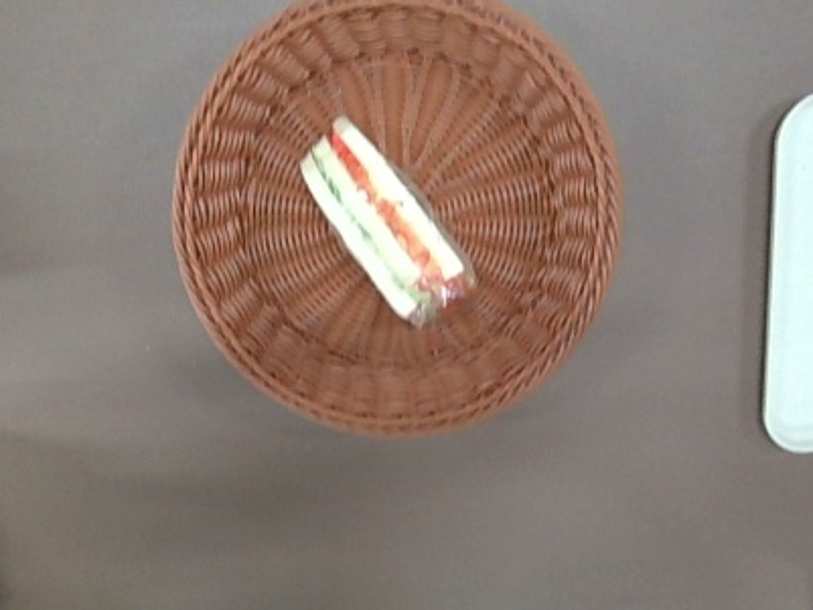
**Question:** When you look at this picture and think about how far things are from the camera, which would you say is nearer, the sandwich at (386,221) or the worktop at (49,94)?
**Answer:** The sandwich

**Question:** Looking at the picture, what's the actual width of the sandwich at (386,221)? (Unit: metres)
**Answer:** About 0.054 m

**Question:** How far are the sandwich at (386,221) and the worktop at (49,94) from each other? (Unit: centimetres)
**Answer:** About 26.8 cm

